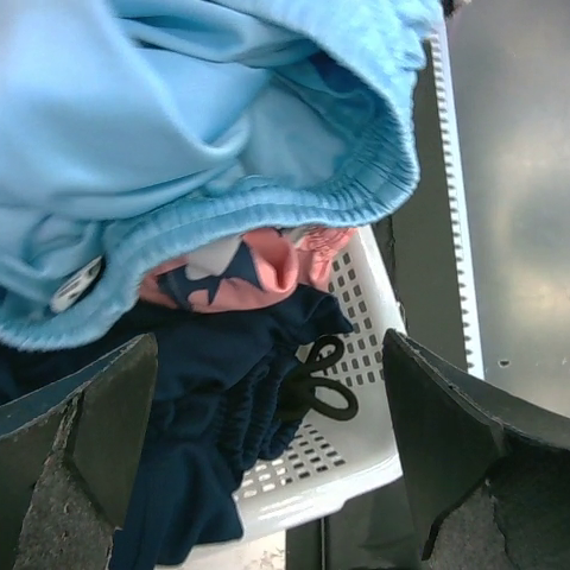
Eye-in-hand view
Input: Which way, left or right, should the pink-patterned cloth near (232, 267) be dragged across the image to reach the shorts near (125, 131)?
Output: left
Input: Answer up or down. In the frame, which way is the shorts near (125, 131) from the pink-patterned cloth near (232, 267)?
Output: up
